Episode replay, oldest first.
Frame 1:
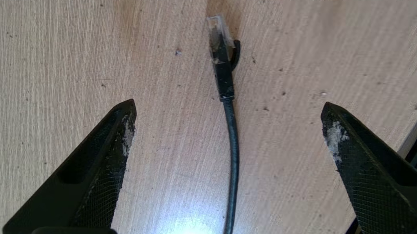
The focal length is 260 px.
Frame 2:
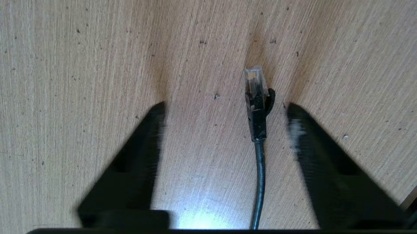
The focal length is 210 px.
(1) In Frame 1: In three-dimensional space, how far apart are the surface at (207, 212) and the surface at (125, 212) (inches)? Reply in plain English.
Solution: In the real scene, the surface at (207, 212) and the surface at (125, 212) are separated by 2.1 inches, point to point.
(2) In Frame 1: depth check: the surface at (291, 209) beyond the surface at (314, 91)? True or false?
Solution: true
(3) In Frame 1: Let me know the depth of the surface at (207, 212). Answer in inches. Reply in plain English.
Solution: The surface at (207, 212) has a depth from the camera of 6.8 inches.
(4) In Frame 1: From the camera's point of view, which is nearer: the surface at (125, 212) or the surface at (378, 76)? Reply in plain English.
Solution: Checking the surface at (125, 212) against the surface at (378, 76), the one with less depth is the surface at (378, 76).
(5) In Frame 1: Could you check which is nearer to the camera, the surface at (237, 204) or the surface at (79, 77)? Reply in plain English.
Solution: Between the surface at (237, 204) and the surface at (79, 77), the one closer to the camera is the surface at (79, 77).
